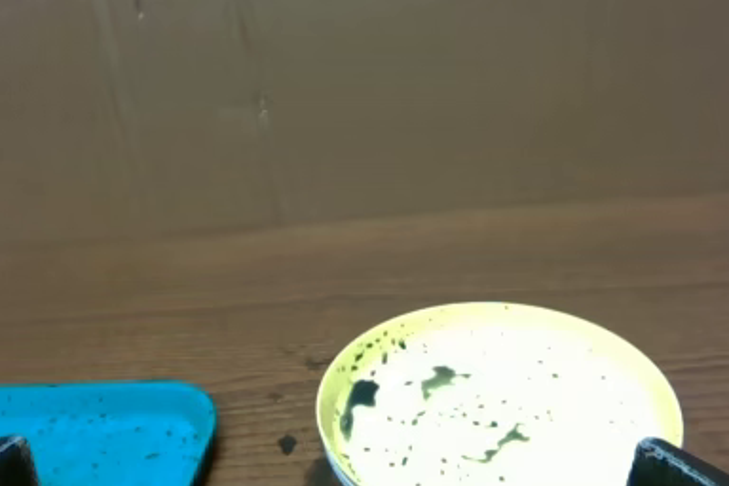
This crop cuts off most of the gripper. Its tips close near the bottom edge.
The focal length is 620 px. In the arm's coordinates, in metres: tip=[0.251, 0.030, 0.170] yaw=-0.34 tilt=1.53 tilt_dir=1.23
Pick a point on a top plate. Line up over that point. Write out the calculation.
Top plate: at (498, 409)
Spot straight below the gripper: below the image
Offset right in the image ≈ 0.069 m
Offset up in the image ≈ 0.201 m
Image right, in the arm's axes = (cos(yaw), sin(yaw)) = (cos(-0.34), sin(-0.34)) = (0.943, -0.333)
Image up, in the arm's axes = (-sin(yaw), cos(yaw)) = (0.333, 0.943)
Move = offset right · image right + offset up · image up = 0.069 · (0.943, -0.333) + 0.201 · (0.333, 0.943) = (0.132, 0.167) m
Goal = tip + move = (0.251, 0.030) + (0.132, 0.167) = (0.383, 0.197) m
Distance to move = √(0.132² + 0.167²) = 0.213 m
Lined up before the move (within 0.02 m)? 0.213 ≥ 0.02, so no
